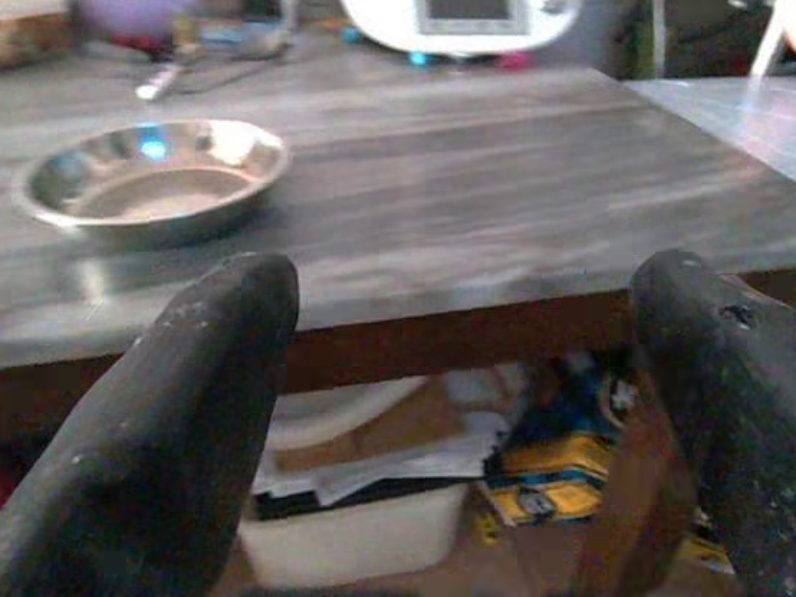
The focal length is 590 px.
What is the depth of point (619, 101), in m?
0.54
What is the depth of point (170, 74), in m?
0.54
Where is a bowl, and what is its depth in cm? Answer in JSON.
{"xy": [148, 183], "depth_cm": 35.5}
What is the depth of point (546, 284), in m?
0.30
